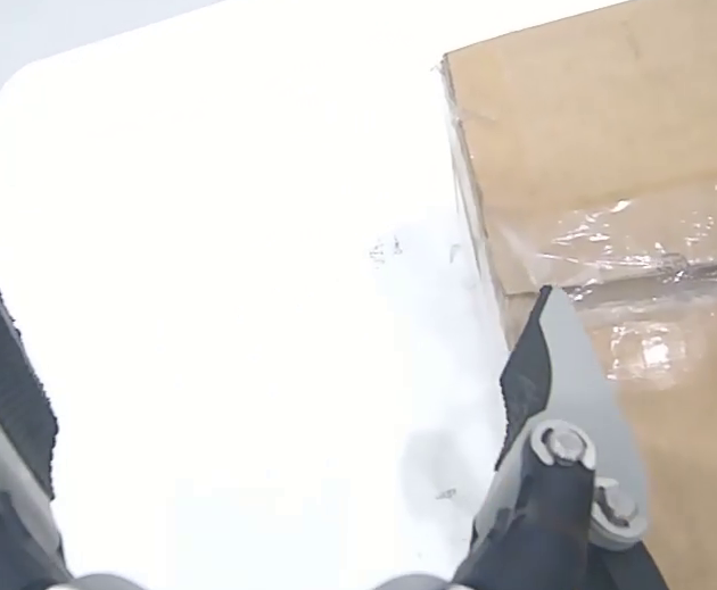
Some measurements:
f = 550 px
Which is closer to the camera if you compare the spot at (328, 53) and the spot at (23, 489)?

spot at (23, 489)

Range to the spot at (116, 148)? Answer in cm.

47.5

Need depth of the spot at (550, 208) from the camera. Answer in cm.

22.0

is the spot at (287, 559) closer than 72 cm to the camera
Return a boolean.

True

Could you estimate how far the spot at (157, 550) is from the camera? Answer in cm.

37.7

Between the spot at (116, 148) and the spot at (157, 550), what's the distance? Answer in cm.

34.6

